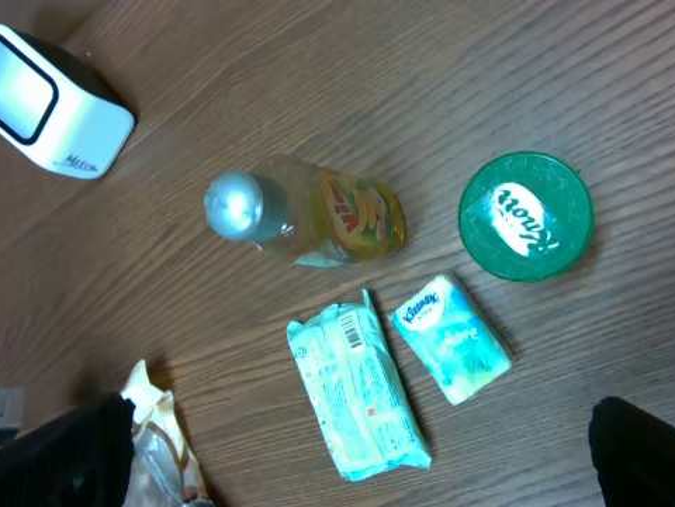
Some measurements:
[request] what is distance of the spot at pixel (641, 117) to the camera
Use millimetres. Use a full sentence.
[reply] The range from the camera to the spot at pixel (641, 117) is 261mm.
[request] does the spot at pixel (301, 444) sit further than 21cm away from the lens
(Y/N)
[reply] Y
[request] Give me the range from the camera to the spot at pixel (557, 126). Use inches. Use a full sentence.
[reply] The camera sees the spot at pixel (557, 126) at a depth of 11.2in.
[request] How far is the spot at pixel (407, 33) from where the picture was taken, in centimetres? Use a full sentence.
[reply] Relative to the camera, the spot at pixel (407, 33) sits at a depth of 33.2cm.
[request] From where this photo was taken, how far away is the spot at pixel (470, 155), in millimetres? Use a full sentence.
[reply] The spot at pixel (470, 155) is at a depth of 312mm.
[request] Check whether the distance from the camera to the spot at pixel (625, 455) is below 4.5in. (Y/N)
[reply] Y
